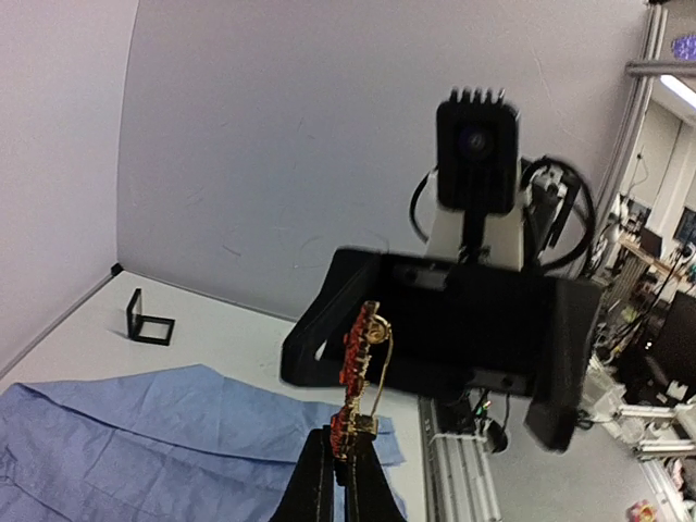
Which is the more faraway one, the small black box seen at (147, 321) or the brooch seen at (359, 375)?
small black box
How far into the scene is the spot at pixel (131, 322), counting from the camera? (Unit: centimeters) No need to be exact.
59
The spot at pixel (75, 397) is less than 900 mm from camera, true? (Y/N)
Y
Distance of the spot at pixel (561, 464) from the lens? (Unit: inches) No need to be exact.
21
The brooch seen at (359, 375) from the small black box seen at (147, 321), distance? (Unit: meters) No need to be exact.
0.69
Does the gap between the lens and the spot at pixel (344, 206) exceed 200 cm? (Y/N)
N
